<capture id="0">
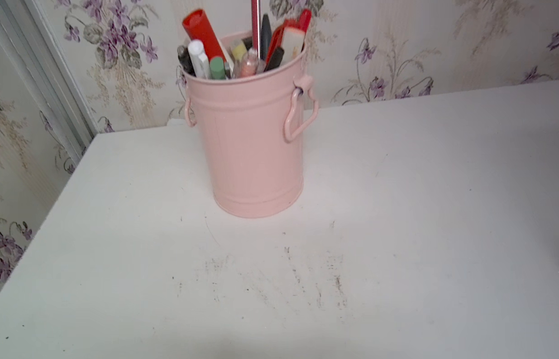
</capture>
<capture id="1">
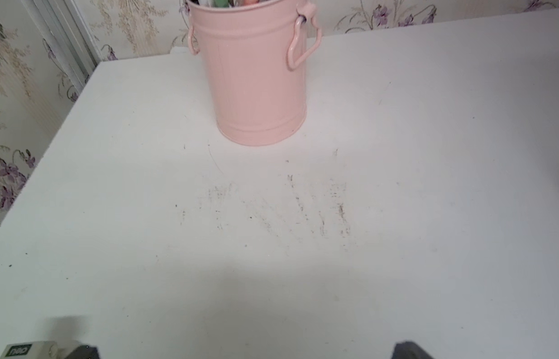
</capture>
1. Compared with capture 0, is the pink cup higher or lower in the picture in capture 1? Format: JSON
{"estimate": "higher"}
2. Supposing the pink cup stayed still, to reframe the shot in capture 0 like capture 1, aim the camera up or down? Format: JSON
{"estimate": "down"}
